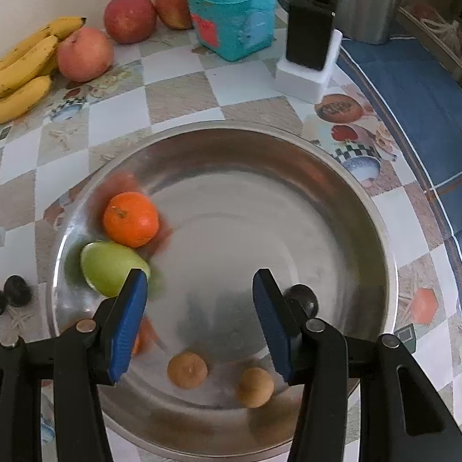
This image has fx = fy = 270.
### quick q: the orange round citrus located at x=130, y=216 or the small round tan-brown fruit located at x=188, y=370, which is smaller in real life?
the small round tan-brown fruit

### I need the small dark fruit located at x=17, y=292 at the orange round citrus. Do I move it left or right in the picture?
right

### Pretend the robot grabs the small dark fruit located at x=17, y=292 and brings it to the small round tan-brown fruit located at x=188, y=370. Does the gripper carry it left or right in the frame?
right

### Does the small round tan-brown fruit located at x=188, y=370 need to move down or up in the image so that it reaches the small dark fruit located at x=17, y=292?
up

### Which direction on screen, down or up, brings the orange round citrus to the small round tan-brown fruit located at x=188, y=370?
down

